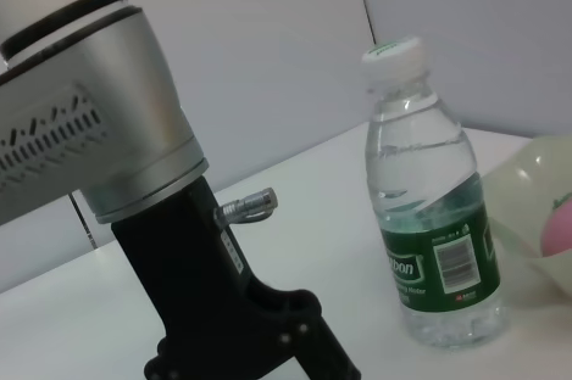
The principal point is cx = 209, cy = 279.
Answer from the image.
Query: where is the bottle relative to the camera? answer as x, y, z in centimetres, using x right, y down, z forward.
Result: 11.2, -5.9, 38.9
